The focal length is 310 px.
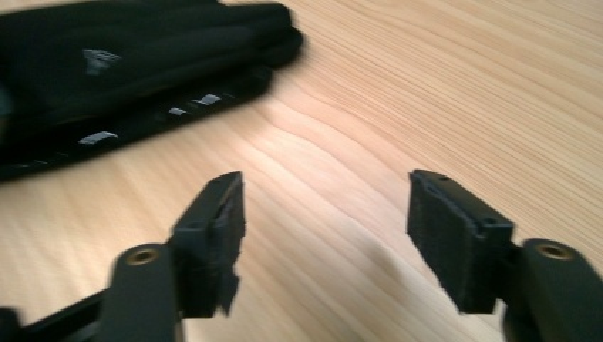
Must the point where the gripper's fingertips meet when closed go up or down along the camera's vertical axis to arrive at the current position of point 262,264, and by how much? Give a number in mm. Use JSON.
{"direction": "down", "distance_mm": 30}

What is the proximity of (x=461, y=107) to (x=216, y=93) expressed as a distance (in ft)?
0.413

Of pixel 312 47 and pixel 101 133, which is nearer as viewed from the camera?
pixel 101 133

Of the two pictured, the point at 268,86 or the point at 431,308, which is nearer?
the point at 431,308

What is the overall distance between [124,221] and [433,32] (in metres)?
0.200

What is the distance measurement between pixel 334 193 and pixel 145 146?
9.6 cm

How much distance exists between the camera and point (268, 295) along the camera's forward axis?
115mm

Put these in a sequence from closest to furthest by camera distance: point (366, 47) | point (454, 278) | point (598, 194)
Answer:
point (454, 278) < point (598, 194) < point (366, 47)

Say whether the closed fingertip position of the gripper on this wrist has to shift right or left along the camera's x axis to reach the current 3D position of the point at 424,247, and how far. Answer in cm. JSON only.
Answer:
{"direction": "right", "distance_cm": 2.6}

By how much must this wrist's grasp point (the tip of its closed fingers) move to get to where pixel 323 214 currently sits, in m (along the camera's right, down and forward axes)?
(0.001, 0.012, 0.019)

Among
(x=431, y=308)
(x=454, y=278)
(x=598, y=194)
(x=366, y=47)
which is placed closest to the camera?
(x=454, y=278)

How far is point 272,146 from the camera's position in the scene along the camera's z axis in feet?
0.494

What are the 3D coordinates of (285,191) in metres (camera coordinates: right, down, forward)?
(-0.007, 0.009, 0.138)

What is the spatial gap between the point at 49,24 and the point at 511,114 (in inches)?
9.45

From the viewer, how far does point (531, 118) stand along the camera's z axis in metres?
0.153

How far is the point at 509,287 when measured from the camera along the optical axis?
65 millimetres

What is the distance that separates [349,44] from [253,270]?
0.142 metres

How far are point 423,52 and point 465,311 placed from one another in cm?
15.4

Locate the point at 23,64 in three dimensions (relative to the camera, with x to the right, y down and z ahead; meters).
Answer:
(-0.130, -0.050, 0.144)

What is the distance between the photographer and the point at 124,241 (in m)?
0.127

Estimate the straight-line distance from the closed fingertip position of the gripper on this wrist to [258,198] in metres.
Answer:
0.037

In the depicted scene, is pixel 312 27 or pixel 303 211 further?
pixel 312 27

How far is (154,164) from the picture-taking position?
14.7 cm

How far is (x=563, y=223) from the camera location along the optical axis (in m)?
0.126

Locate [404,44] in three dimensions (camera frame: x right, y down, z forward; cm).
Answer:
(6.3, -7.6, 18.6)

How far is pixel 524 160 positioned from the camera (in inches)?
5.57

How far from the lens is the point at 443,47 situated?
0.184 meters
